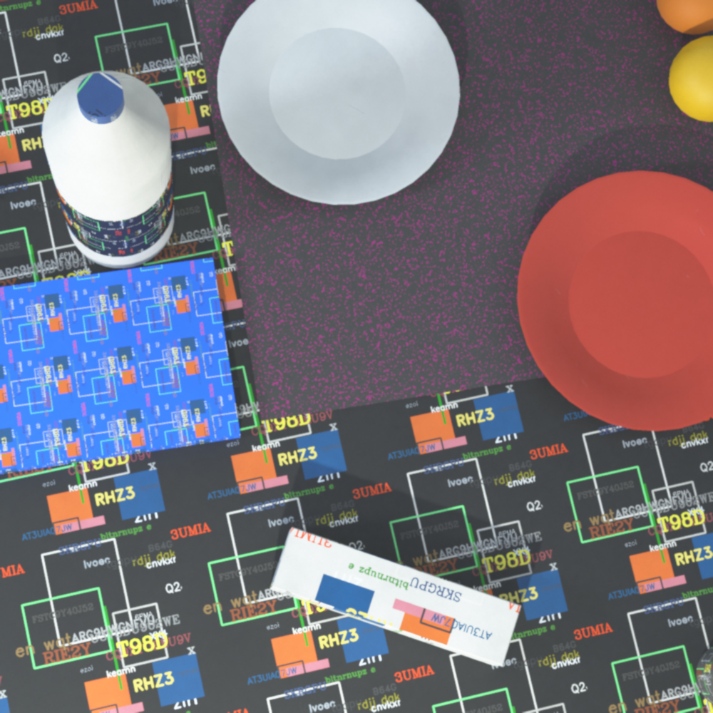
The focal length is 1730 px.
i need the depth for the bottle located at column 112, row 167
Answer:
1.17m.
Measure the straight-line distance from the plate located at column 625, row 299 to the box located at column 396, row 597.
Answer:
0.32m.
For the log: distance between the spot at pixel column 299, row 581 and the spot at pixel column 56, row 177?
Answer:
0.37m.
Can you tell how far the plate located at column 625, row 299 is from the camera?
Answer:
1.45m.
Estimate the camera's range to the box located at column 396, row 597.
Answer:
1.35m.
Please tell me the depth of the spot at pixel column 301, row 218 as seen from the camera.
Answer:
1.44m.
Can you tell how far the spot at pixel column 592, row 1 is from the camera?
Answer:
1.50m.
What is the distance between the camera and the spot at pixel column 299, row 581?
Answer:
1.35m.
